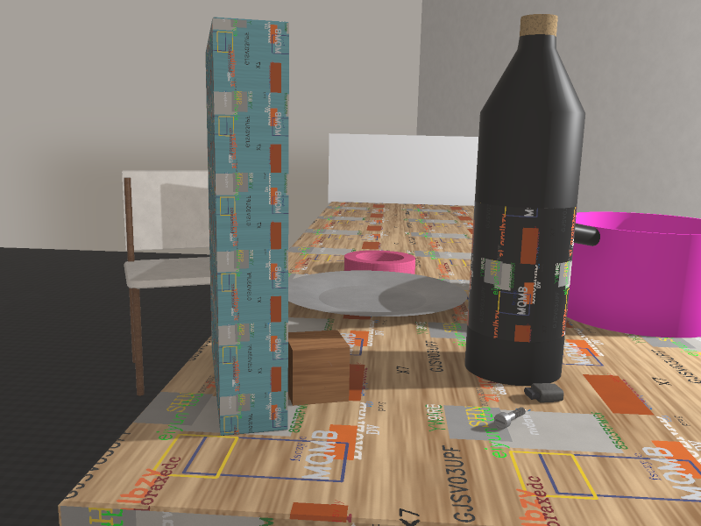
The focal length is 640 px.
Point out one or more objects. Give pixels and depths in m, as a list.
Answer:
- bottle (525, 215): 0.527 m
- block (318, 367): 0.503 m
- bolt (506, 419): 0.468 m

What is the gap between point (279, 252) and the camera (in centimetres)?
43.5

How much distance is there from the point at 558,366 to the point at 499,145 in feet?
0.67

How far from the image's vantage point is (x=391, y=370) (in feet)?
1.92

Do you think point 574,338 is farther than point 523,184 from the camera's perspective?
Yes

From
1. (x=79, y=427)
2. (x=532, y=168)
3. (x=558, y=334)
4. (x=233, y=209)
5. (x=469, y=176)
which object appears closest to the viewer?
(x=233, y=209)

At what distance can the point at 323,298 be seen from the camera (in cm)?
81.8

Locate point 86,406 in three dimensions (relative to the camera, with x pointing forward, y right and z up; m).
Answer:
(2.393, -0.990, -0.537)

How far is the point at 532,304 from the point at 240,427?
26.1 centimetres

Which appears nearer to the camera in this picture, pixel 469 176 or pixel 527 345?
pixel 527 345

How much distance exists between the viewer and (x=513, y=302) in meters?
0.54

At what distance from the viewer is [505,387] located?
55.2cm

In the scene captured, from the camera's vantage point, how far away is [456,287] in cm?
84.8

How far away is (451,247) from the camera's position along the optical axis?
123.4cm

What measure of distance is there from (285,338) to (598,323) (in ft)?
1.43

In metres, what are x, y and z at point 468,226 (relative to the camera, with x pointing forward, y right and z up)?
(1.527, 0.282, 0.087)

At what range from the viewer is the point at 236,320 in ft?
1.44

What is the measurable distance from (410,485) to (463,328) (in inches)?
13.49
